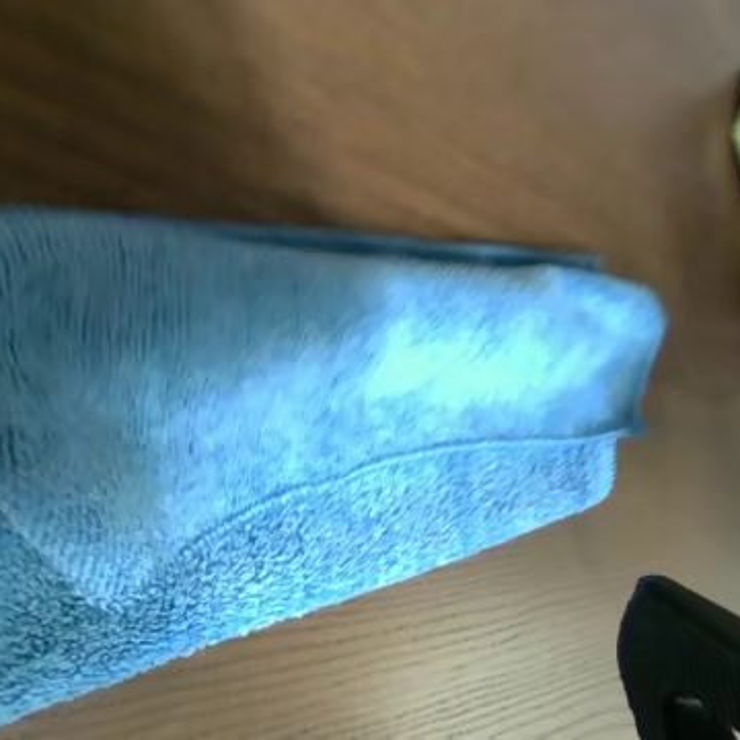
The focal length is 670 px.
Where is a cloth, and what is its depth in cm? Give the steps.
Position in the image: (257, 414)
Edges: (146, 219), (151, 665)
Apparent size = √((151 - 146)² + (665 - 219)²) = 446 px
True size ≈ 10.2 cm
Depth = focal length × true size / apparent size = 670 × 10.2 / 446 = 15.3 cm
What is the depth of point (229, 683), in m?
0.195
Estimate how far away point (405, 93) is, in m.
0.227
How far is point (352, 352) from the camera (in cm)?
18.2
